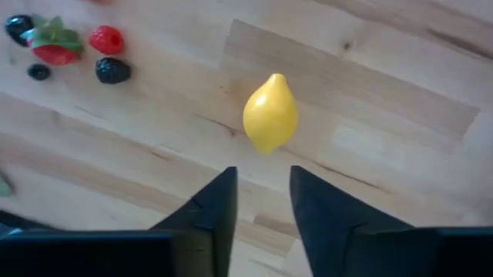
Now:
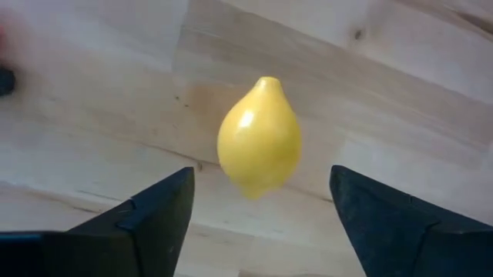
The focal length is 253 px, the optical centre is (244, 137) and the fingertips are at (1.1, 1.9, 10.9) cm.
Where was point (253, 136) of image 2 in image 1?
[263, 113]
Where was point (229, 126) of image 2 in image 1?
[249, 105]
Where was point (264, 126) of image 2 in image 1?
[271, 106]
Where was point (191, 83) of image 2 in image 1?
[231, 77]
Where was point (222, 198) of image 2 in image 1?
[246, 157]
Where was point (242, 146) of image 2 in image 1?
[256, 119]
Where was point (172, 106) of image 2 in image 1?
[218, 92]
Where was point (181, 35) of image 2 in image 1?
[226, 46]
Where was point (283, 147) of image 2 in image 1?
[283, 121]
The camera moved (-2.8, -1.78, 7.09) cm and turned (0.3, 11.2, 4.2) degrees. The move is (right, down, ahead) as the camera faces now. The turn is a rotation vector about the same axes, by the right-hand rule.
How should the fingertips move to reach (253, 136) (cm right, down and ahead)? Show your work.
Same point in image 1: (263, 113)
Lens distortion: small
With the camera's turn undone = (263, 113) rotated by (-0.3, -11.2, -4.2) degrees = (212, 115)
Shift in x = 212 - 253 = -41 px
Pixels from centre = 212 - 244 = -32 px
Depth = (focal length × move right - pixels from centre × move ahead) / shift = (253 × (-2.8) - (-32) × 7.09) / (-41) = (-708.4 - (-226.88)) / (-41) = -481.52 / (-41) = 11.7 cm
Right of the camera = (x - centre x) × depth / focal length = (253 - 244) × 11.7 / 253 = 0.4 cm
Down from the camera = (y - centre y) × depth / focal length = (136 - 137) × 11.7 / 253 = 0.0 cm
From the fingertips = (right, down, depth) - fingertips = (0.4, 0.0, 11.7) - (1.1, 1.9, 10.9) = (-0.7, -1.9, 0.8) cm
Between the fingers? maybe
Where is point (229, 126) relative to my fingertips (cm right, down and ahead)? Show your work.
Same point in image 1: (249, 105)
Lens distortion: small
With the camera's turn undone = (249, 105) rotated by (-0.3, -11.2, -4.2) degrees = (197, 107)
Shift in x = 197 - 229 = -32 px
Pixels from centre = 197 - 244 = -47 px
Depth = (focal length × move right - pixels from centre × move ahead) / shift = (253 × (-2.8) - (-47) × 7.09) / (-32) = (-708.4 - (-333.23)) / (-32) = -375.17 / (-32) = 11.7 cm
Right of the camera = (x - centre x) × depth / focal length = (229 - 244) × 11.7 / 253 = -0.7 cm
Down from the camera = (y - centre y) × depth / focal length = (126 - 137) × 11.7 / 253 = -0.5 cm
From the fingertips = (right, down, depth) - fingertips = (-0.7, -0.5, 11.7) - (1.1, 1.9, 10.9) = (-1.8, -2.4, 0.8) cm
Between the fingers? no
